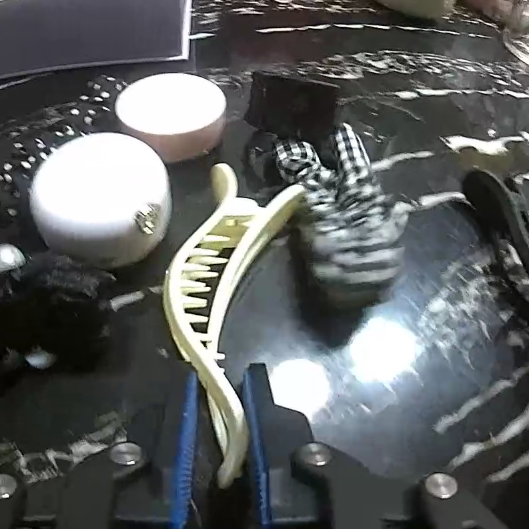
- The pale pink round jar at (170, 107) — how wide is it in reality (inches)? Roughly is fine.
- 2 in
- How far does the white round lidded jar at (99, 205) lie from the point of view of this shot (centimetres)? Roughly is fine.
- 13 cm
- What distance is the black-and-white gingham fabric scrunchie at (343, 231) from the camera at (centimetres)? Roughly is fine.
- 13 cm
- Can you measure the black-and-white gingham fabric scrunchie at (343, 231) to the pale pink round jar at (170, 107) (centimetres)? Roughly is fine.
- 10 cm
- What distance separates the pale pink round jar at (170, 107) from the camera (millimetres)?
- 175 mm
